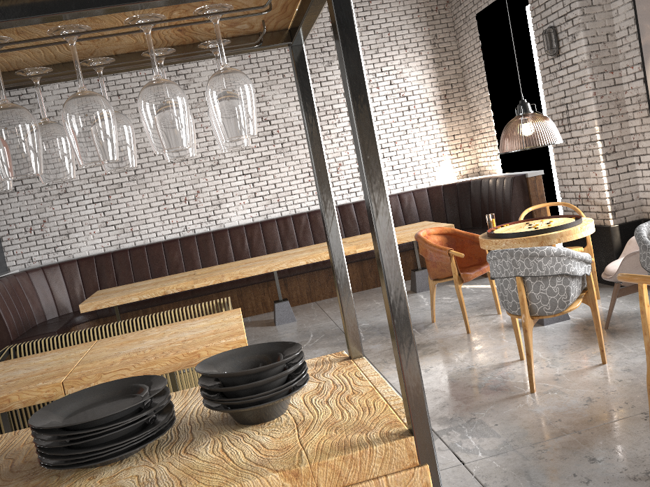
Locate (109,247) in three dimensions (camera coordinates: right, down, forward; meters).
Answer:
(-2.96, 0.06, 8.56)

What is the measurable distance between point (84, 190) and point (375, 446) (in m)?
8.06

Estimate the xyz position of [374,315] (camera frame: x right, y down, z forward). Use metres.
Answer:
(0.54, 0.78, 6.70)

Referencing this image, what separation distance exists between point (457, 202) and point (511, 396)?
499cm

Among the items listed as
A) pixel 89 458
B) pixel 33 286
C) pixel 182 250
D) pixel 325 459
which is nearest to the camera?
pixel 325 459

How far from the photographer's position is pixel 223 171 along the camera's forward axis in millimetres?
8731

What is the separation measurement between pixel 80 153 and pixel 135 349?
282 centimetres

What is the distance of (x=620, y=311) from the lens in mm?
5152

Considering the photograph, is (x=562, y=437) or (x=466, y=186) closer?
(x=562, y=437)

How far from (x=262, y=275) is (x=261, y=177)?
1635 millimetres

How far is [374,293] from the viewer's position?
7.88m

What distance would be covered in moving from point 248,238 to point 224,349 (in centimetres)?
494

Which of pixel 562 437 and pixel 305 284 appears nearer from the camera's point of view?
pixel 562 437

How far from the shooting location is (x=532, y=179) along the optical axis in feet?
24.4

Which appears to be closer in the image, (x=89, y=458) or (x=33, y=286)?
(x=89, y=458)

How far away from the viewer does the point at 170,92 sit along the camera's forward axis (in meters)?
1.22

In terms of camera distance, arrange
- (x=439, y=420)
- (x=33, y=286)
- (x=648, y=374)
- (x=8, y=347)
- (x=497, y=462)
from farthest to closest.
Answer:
1. (x=33, y=286)
2. (x=8, y=347)
3. (x=439, y=420)
4. (x=497, y=462)
5. (x=648, y=374)

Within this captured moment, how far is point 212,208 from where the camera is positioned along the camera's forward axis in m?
8.75

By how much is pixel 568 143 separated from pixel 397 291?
18.6ft

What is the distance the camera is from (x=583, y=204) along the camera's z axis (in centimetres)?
621

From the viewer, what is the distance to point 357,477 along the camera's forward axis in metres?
1.20

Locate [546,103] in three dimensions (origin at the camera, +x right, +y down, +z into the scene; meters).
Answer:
(2.35, -1.48, 6.48)

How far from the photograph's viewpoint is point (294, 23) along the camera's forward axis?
60.9 inches
